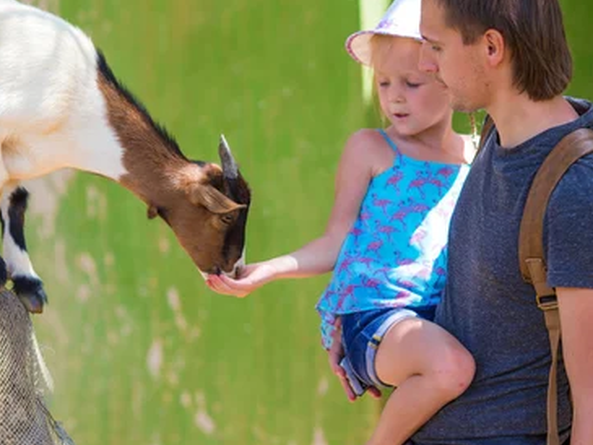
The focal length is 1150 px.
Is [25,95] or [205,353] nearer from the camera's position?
[25,95]

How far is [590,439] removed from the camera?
7.04ft

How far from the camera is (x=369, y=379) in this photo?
2846mm

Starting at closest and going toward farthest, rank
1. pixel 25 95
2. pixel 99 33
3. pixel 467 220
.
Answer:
pixel 467 220
pixel 25 95
pixel 99 33

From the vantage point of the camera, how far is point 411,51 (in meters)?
3.10

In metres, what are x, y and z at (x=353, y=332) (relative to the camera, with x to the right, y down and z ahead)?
(0.14, 0.28, 2.92)

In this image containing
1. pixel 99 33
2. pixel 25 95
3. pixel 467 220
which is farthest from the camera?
pixel 99 33

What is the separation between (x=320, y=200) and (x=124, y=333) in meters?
1.07

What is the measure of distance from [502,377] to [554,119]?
545 mm

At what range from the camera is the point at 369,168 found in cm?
308

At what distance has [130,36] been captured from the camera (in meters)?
5.15

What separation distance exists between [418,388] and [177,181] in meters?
1.09

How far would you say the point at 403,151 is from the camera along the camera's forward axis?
313cm

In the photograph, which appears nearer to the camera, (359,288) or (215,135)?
(359,288)

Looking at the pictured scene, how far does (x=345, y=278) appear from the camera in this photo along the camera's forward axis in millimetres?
2950

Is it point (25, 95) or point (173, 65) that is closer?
point (25, 95)

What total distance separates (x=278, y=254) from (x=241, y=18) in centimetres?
107

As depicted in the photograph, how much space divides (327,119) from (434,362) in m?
2.93

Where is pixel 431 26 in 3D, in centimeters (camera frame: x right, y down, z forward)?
(27, -39, 231)

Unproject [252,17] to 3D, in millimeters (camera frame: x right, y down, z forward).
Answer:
(-198, -923, 5215)

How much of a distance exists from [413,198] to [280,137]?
2.30 metres

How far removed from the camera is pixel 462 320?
2.49m

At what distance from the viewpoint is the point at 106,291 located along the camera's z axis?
517 centimetres
